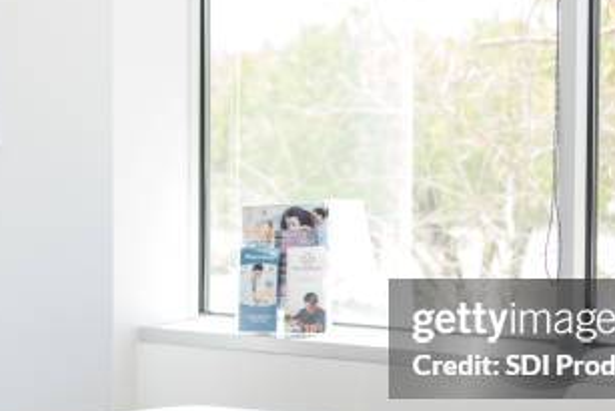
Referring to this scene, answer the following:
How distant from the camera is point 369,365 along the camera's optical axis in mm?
3904

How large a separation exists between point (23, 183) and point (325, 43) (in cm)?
84

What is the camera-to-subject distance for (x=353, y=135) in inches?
165

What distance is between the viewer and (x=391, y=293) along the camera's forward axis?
4.10m

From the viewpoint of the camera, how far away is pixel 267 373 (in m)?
4.07

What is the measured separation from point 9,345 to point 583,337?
4.35 feet

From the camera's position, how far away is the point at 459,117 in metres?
4.00

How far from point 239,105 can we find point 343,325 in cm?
65

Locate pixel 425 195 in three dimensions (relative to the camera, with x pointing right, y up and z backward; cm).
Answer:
(28, 2, -406)

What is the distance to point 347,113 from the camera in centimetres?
420

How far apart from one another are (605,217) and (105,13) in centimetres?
133

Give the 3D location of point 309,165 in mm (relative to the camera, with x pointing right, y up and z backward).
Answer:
(5, 102, -4286)

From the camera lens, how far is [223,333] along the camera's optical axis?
4.15 metres

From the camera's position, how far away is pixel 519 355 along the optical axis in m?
3.82

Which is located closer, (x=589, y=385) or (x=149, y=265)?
(x=589, y=385)

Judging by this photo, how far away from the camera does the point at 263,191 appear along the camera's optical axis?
14.4 feet

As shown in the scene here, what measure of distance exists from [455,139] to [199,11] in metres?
0.83

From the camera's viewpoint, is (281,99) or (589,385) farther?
(281,99)

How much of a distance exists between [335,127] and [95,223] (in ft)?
2.12

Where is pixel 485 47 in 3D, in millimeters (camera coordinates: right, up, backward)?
(415, 369, -3941)
